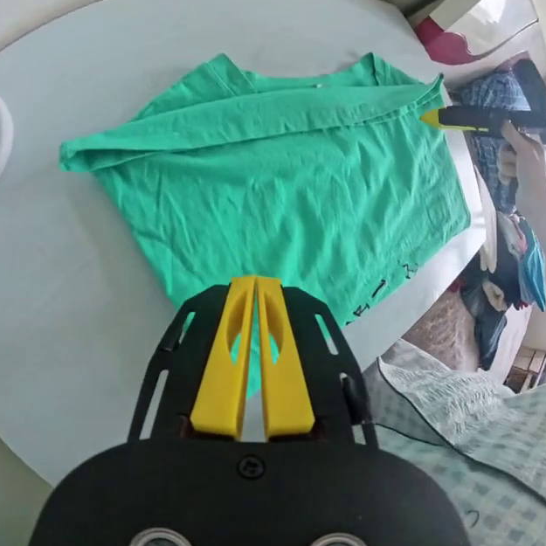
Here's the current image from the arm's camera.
camera depth of point (390, 108) (cm): 32.6
point (345, 164) farther than point (102, 204) by (cm): 10.2
closest between point (242, 81) and point (58, 320): point (58, 320)
